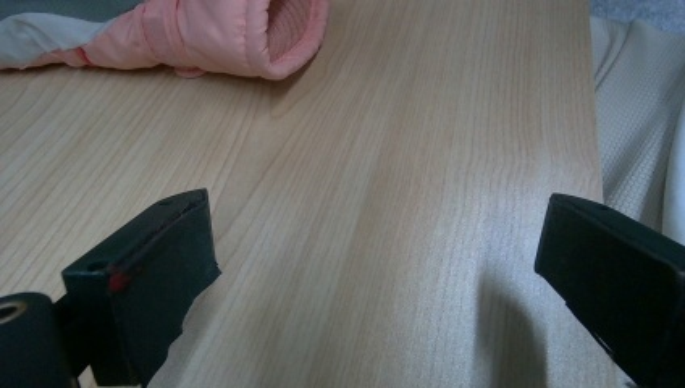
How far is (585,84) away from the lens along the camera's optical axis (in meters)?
0.150

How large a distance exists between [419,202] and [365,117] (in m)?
0.046

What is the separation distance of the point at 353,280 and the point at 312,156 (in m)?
0.053

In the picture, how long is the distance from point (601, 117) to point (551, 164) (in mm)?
64

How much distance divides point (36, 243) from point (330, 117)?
119mm

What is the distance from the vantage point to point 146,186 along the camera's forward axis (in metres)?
0.136

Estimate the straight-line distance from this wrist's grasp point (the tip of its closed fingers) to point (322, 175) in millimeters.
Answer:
30

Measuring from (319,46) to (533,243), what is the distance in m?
0.126

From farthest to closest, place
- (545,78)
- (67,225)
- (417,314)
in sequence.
1. (545,78)
2. (67,225)
3. (417,314)

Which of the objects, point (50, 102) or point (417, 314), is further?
point (50, 102)

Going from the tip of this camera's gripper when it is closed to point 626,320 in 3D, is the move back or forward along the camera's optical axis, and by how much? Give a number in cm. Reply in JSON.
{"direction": "back", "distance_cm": 4.6}

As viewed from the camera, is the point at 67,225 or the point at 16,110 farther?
the point at 16,110

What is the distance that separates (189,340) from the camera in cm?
10.5

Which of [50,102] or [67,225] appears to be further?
[50,102]

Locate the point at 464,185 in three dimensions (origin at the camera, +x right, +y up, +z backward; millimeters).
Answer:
(44, 3, -128)

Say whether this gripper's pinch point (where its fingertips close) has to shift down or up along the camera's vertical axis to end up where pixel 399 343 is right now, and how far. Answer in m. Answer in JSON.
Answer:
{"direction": "down", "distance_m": 0.036}

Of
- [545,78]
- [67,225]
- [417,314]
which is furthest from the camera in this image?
[545,78]

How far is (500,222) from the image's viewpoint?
4.70 inches

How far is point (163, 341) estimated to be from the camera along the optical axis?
0.072m

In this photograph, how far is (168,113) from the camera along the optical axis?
15.6 centimetres

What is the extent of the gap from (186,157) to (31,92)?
0.099 m

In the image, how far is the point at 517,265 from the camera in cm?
11.1

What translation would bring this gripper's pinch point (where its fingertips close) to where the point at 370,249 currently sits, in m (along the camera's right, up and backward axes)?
(0.000, -0.011, -0.003)

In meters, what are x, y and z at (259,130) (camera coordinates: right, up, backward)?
(-0.035, 0.027, -0.148)

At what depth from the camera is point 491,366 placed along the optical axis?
0.319ft

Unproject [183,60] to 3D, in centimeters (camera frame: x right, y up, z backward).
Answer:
(-7.1, 6.0, -15.5)

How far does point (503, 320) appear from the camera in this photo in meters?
0.103
